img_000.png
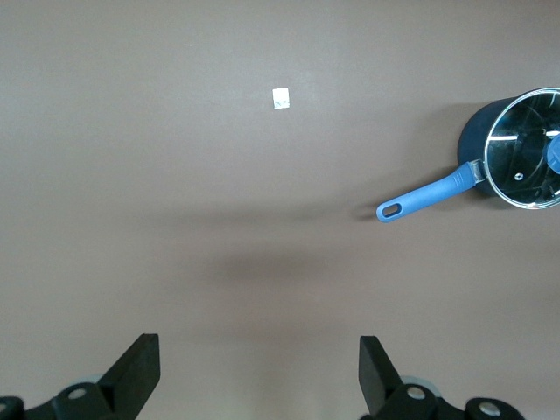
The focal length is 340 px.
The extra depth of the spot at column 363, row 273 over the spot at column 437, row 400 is 495 mm.
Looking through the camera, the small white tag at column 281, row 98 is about 536 mm away.
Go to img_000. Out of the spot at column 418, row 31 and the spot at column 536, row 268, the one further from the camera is the spot at column 536, row 268.
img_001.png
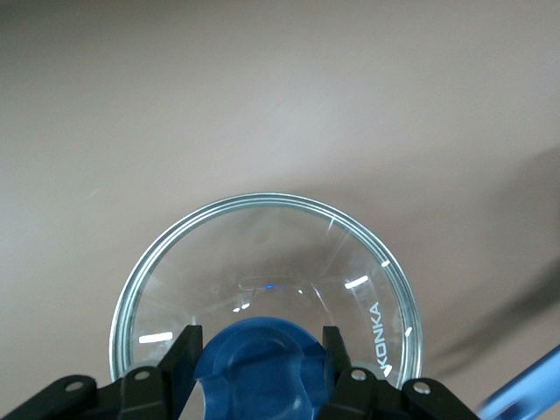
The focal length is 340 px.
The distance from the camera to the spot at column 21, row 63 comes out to 312 mm.
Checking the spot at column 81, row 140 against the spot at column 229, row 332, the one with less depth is the spot at column 229, row 332.
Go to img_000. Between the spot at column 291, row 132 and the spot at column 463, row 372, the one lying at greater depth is the spot at column 463, row 372.
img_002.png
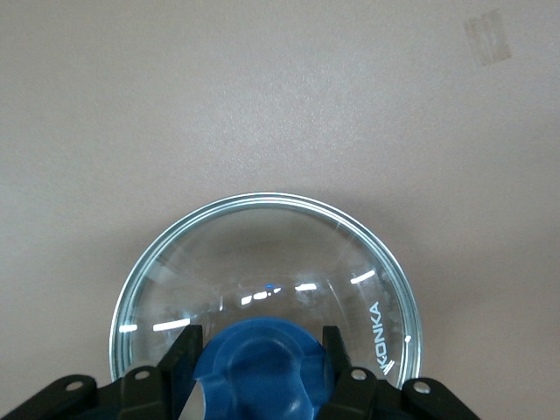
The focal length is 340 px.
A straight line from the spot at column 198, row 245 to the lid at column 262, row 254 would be 40 mm long.
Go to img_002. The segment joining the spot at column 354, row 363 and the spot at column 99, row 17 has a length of 255 mm.
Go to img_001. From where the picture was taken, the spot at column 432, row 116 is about 311 mm away.
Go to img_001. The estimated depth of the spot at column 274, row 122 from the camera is 314 mm.
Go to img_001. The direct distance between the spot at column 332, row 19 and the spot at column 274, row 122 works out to 105 mm.
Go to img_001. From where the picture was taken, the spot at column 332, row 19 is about 303 mm away.
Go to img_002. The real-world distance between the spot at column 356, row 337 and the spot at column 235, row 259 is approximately 90 mm.
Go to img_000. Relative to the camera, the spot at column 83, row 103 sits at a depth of 527 mm.
